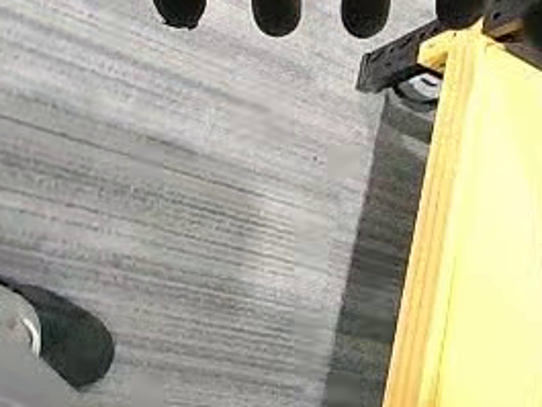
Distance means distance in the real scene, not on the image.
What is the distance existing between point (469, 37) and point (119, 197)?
0.37 m

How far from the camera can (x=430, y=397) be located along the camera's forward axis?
1.662 feet

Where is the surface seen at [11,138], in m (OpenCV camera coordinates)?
(-0.228, -0.059, 0.564)

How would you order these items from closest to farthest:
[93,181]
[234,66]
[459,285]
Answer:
[459,285]
[93,181]
[234,66]

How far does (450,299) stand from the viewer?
1.712 ft

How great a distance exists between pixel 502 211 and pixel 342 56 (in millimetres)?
282

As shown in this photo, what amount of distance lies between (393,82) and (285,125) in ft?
0.45

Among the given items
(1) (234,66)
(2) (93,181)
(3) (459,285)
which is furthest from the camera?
(1) (234,66)

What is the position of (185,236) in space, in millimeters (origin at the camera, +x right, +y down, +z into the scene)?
(-83, 31, 629)

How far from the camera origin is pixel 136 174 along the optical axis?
610 mm

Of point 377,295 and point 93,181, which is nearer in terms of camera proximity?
point 93,181

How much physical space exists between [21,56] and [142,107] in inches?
4.58

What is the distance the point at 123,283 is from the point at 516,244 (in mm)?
362

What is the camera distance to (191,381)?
0.62 meters

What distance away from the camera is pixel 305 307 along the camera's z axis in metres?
0.68

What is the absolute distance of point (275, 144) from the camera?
0.68m

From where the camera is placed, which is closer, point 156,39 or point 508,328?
point 508,328

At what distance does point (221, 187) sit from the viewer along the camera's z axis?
2.128 feet

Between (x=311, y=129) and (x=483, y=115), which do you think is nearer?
(x=483, y=115)

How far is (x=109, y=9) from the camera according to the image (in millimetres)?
608

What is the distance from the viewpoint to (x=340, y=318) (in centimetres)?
70.0

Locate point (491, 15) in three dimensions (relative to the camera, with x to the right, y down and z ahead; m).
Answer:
(0.207, -0.175, 0.552)

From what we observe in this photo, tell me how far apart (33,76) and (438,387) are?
44.3cm
